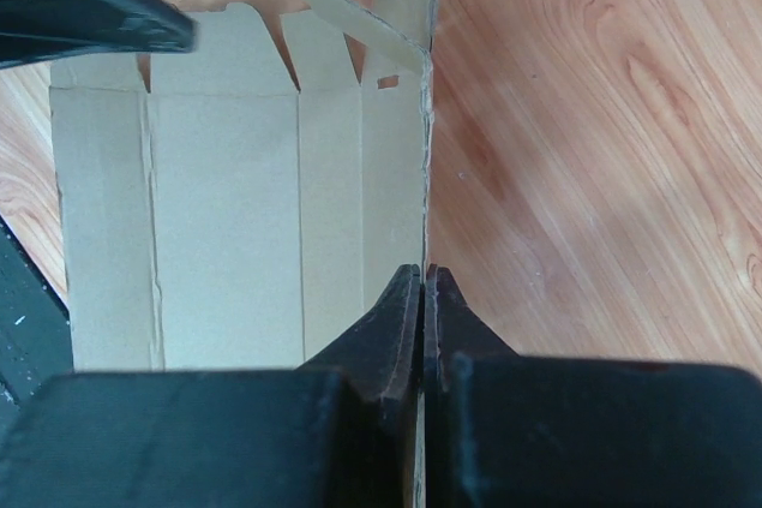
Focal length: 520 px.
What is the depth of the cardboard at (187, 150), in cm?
30.6
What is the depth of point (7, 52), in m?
0.142
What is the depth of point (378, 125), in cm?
28.4
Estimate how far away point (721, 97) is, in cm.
26.4
